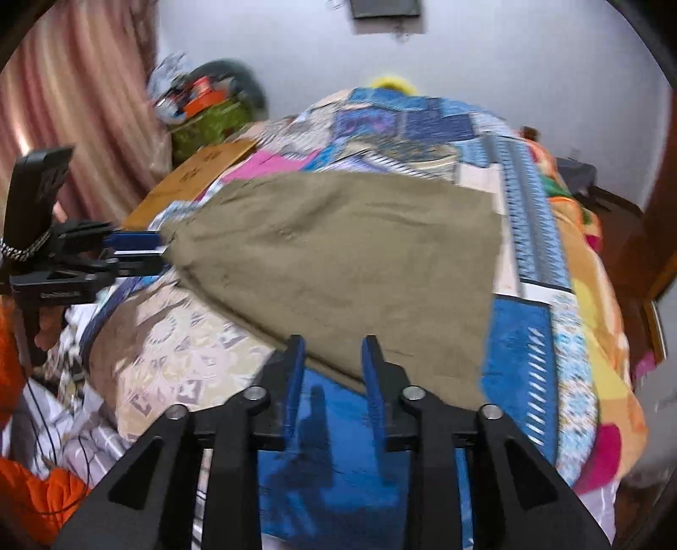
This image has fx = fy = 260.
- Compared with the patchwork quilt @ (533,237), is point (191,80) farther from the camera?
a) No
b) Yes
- b
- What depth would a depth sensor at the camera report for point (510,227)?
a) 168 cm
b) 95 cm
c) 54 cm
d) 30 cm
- d
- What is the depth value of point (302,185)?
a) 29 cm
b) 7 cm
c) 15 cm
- a
